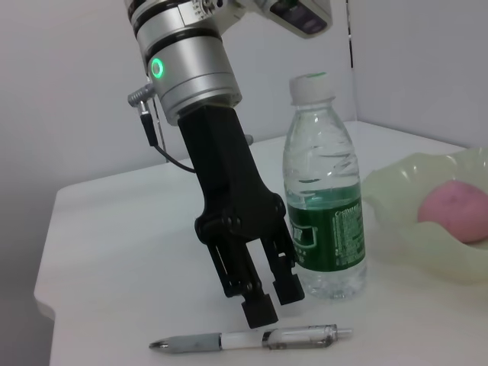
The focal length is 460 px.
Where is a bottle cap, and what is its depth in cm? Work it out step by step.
Pixel: (310, 88)
Endpoints: (290, 92), (331, 85)
Size in the image = sqrt((331 - 290)**2 + (92 - 85)**2) = 42 px
Actual size ~ 3.0 cm
Depth = focal length * actual size / size in the image = 460 * 3.0 / 42 = 32.9 cm
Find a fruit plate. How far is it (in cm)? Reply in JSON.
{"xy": [395, 190], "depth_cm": 47.9}
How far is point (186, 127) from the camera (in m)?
0.326
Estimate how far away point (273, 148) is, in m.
0.878
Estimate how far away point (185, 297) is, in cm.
41.9
